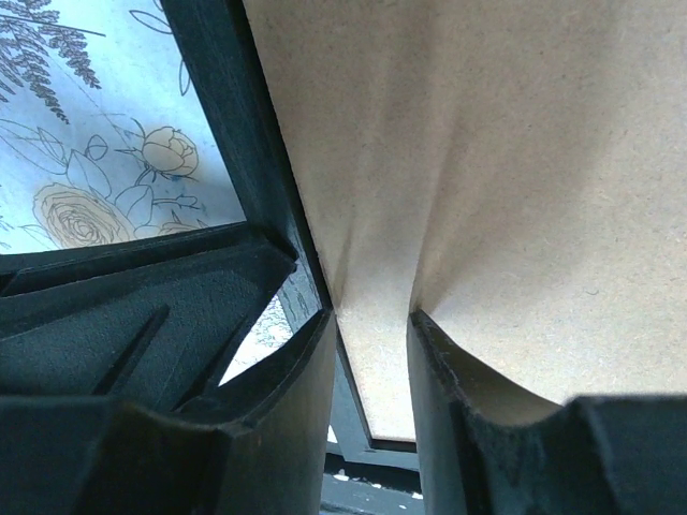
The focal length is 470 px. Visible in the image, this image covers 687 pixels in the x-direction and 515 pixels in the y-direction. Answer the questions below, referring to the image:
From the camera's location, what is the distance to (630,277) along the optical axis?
0.120 metres

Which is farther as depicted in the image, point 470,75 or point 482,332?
point 482,332

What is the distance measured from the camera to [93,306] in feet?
0.374

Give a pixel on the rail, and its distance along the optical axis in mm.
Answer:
[225, 97], 117 mm

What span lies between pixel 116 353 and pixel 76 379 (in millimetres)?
10

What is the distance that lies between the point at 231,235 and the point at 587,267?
9.9cm

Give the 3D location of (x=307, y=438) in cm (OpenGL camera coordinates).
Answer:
(-0.7, -3.5, -9.0)

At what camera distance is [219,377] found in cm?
13.5

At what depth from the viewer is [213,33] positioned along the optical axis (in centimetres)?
10.8

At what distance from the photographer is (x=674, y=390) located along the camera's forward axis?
0.469ft

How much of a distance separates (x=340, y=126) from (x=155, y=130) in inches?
2.32

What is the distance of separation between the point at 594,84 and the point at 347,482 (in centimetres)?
23.6

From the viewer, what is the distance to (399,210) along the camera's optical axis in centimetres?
12.7

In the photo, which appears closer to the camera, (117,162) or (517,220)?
(517,220)

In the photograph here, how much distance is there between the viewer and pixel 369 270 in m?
0.145

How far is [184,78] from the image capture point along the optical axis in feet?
0.414

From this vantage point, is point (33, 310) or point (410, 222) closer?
point (33, 310)

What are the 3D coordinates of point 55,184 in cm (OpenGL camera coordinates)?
(-9.8, 2.5, -16.3)

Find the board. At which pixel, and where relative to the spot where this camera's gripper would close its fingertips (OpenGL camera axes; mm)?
[580, 161], offset (46, 42, 45)
